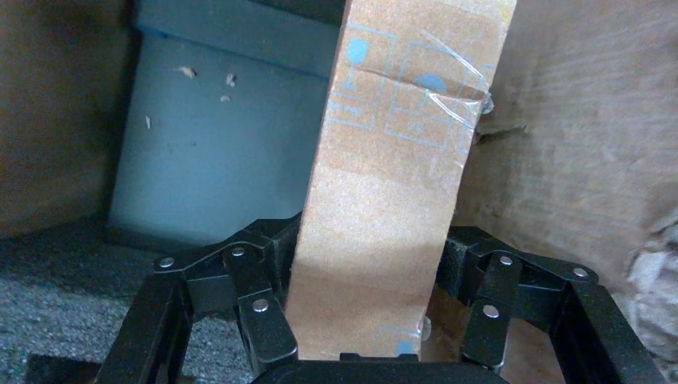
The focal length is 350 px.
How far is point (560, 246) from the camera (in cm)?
12.6
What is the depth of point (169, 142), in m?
0.300
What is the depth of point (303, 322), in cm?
12.6
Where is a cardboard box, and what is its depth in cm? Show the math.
Pixel: (420, 47)
Opposite edges: (315, 159), (457, 189)
Apparent size = sqrt((457 - 315)**2 + (189 - 159)**2) = 145 px
Physical size ~ 5.0 cm
Depth = focal length * physical size / apparent size = 350 * 5.0 / 145 = 12.1 cm
